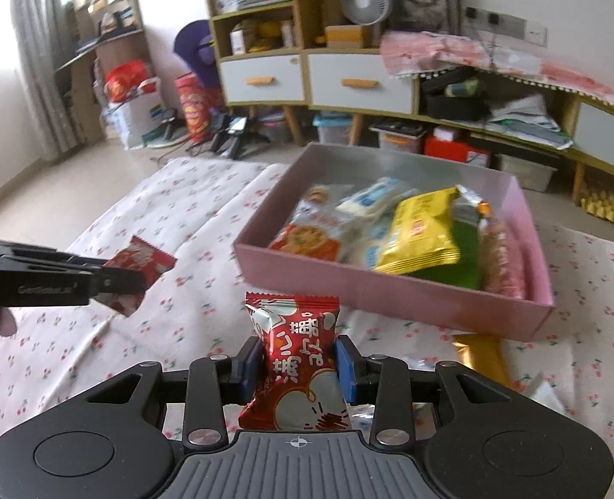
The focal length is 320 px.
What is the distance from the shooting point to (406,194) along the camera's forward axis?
12.70 inches

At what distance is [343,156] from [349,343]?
0.977 feet

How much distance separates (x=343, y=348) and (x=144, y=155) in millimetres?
1722

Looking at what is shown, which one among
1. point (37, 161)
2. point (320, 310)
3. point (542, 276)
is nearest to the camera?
point (320, 310)

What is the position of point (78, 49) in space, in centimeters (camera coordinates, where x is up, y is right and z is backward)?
(128.2, -140.6, -132.4)

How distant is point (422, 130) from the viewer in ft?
3.215

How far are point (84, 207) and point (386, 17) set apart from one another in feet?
4.717

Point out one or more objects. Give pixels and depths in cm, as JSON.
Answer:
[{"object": "pink box", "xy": [385, 296], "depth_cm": 22.5}, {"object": "gold packet", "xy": [486, 356], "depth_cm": 19.2}]

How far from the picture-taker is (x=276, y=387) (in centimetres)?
10.6

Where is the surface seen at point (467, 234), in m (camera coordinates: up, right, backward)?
(0.014, 0.129, -0.235)

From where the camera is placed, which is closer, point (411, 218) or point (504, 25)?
point (411, 218)

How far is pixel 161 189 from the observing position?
43.3 centimetres

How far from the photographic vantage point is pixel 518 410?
0.055 meters

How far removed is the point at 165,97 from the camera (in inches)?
61.85

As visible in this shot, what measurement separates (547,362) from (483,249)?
0.110 m

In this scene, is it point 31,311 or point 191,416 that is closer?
point 191,416

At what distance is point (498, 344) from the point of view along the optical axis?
8.02 inches

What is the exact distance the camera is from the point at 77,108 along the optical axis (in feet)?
5.677
